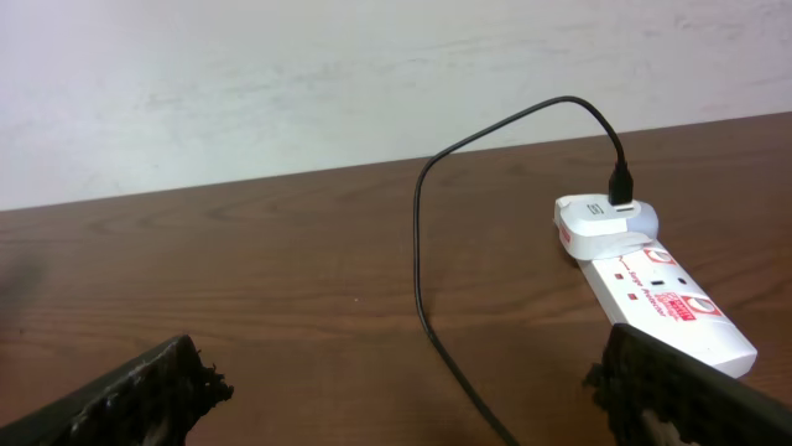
(1) Would a 100 millimetres advance of the TCP along its approach vector fall short of the white block seen at (603, 223)? Answer yes or no.
Solution: Yes
(2) Estimate how much forward motion is left before the fingertips come level with the strip seen at (668, 297).
Solution: About 165 millimetres.
(3) need to line the fingers up with the strip seen at (668, 297), which way, left or right?
Solution: right
(4) How far left or right should I steer the arm to line up with the white block seen at (603, 223)?
Solution: Something like 165 millimetres right.
